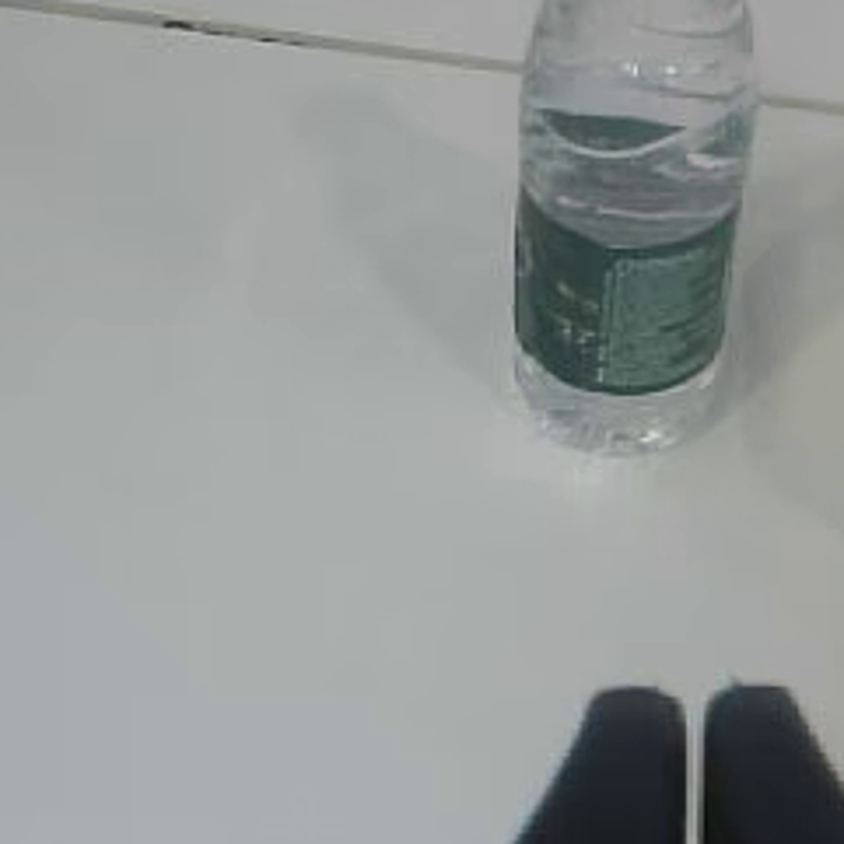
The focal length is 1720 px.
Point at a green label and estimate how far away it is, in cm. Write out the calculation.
Pixel: (625, 320)
Edges: (514, 289), (723, 310)
Span in the image = sqrt((723 - 514)**2 + (310 - 289)**2) = 210 px
True span ~ 5.4 cm
Distance = focal length * true span / span in the image = 1720 * 5.4 / 210 = 44.2 cm
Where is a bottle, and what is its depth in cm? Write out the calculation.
Pixel: (639, 92)
Edges: (525, 117), (752, 127)
Span in the image = sqrt((752 - 525)**2 + (127 - 117)**2) = 227 px
True span ~ 5.4 cm
Distance = focal length * true span / span in the image = 1720 * 5.4 / 227 = 40.9 cm
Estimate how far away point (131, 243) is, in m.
0.517
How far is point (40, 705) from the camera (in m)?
0.405
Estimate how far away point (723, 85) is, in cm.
39.6
